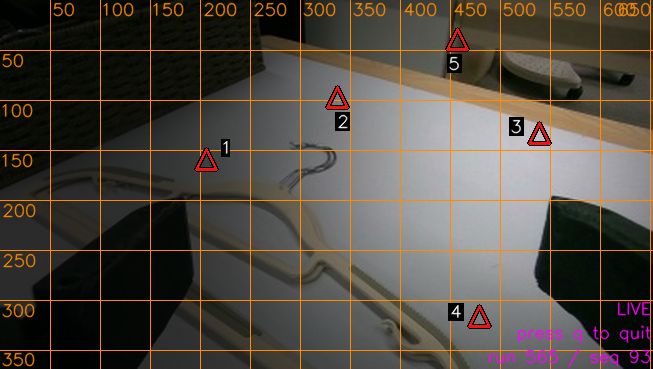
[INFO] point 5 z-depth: 56.5 in
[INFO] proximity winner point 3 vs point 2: Point 3
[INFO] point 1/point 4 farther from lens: Point 1
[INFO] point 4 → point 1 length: 11.4 in
